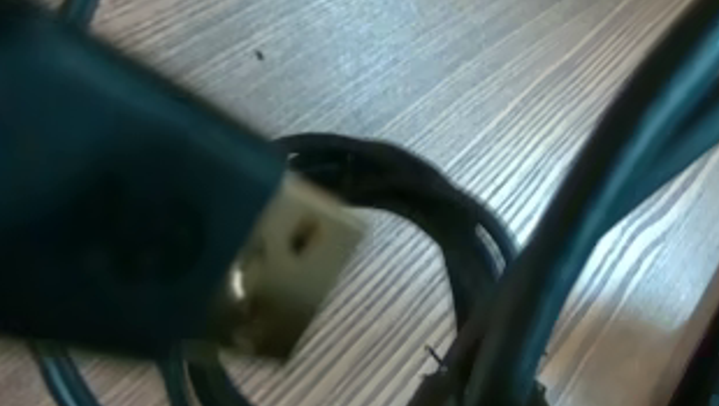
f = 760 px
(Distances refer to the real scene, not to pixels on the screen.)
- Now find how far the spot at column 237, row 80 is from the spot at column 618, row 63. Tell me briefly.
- About 10.1 in.
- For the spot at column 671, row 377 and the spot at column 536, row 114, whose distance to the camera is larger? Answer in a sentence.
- The spot at column 671, row 377 is further.
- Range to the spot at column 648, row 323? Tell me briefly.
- 18.1 in, roughly.
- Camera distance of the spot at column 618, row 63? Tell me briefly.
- Depth: 17.9 in.
